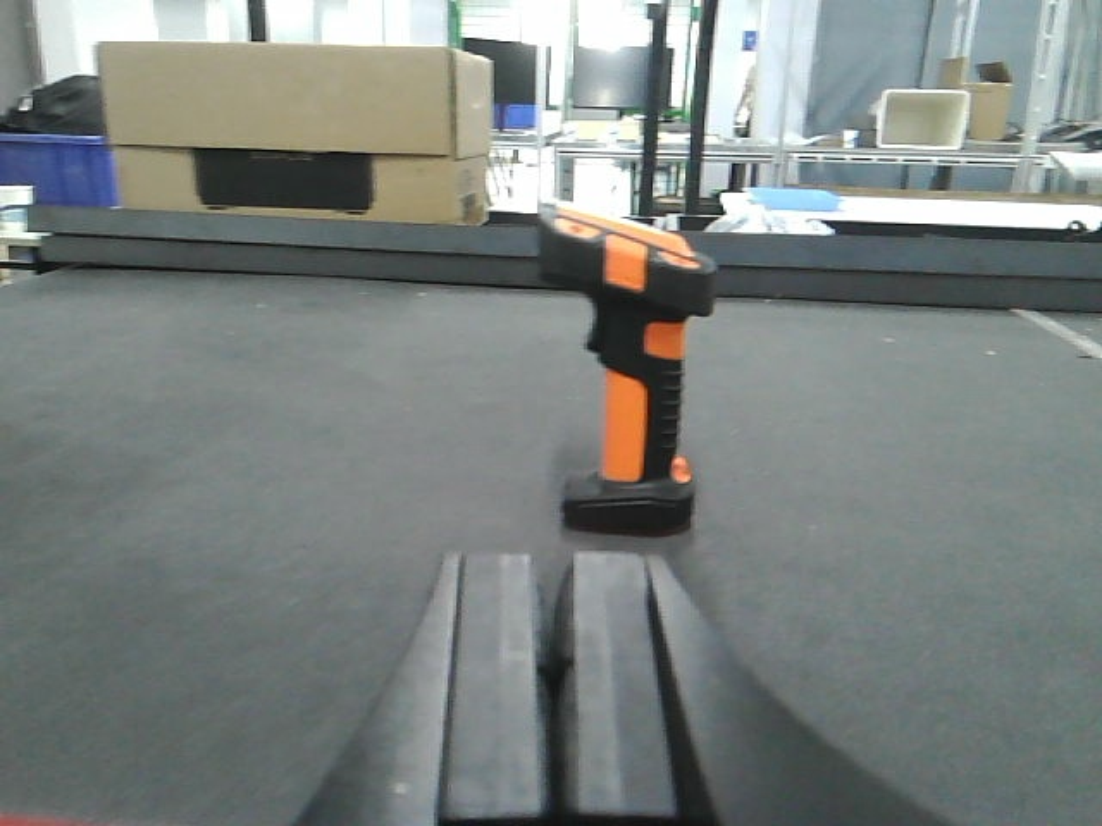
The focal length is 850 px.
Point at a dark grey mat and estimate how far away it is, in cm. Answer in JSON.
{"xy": [259, 517], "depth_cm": 51.3}
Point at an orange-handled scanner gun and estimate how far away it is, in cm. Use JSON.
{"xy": [634, 388], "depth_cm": 47.4}
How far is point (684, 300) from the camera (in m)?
0.444
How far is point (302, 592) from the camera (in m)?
0.434
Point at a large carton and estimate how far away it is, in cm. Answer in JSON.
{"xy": [284, 129], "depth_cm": 113.1}
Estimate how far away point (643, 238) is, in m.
0.449
